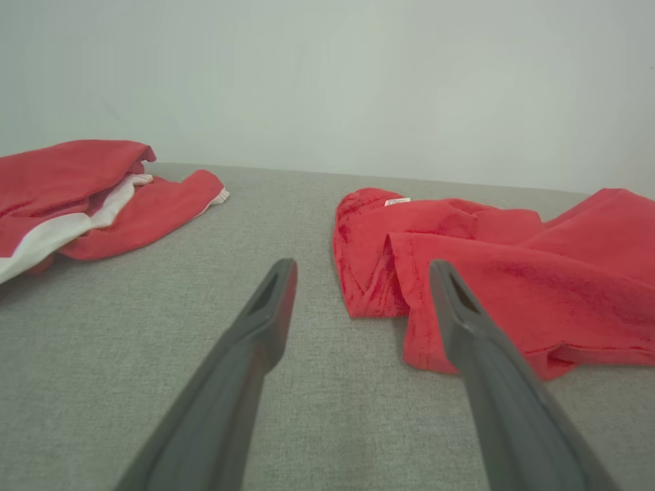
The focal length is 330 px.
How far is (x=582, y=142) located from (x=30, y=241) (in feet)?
2.793

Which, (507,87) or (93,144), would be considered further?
(507,87)

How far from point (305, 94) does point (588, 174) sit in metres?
0.613

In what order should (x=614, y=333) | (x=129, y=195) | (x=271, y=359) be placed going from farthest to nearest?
1. (x=129, y=195)
2. (x=614, y=333)
3. (x=271, y=359)

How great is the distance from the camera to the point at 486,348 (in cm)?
7.1

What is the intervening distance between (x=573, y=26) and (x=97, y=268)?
770mm

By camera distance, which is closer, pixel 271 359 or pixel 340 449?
pixel 271 359

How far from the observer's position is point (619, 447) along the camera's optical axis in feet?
0.545

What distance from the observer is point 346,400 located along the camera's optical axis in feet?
0.598

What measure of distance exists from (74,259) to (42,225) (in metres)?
0.037

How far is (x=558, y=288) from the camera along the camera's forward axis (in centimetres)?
20.8

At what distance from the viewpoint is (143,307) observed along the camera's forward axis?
9.06 inches

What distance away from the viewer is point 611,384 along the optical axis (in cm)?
19.5

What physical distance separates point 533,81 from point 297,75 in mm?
427

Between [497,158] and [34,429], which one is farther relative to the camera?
[497,158]

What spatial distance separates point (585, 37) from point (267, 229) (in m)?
0.660

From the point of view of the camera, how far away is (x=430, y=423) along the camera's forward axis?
0.174 meters

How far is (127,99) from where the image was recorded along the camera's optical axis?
1.939 ft

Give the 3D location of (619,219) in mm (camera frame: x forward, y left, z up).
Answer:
(247, -238, 22)

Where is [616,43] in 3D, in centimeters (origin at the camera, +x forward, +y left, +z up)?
(54.7, -51.8, 36.6)

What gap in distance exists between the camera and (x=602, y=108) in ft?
1.976

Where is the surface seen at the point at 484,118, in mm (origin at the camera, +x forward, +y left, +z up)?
(612, -298, 242)

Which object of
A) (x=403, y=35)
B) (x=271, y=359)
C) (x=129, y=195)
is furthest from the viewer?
(x=403, y=35)
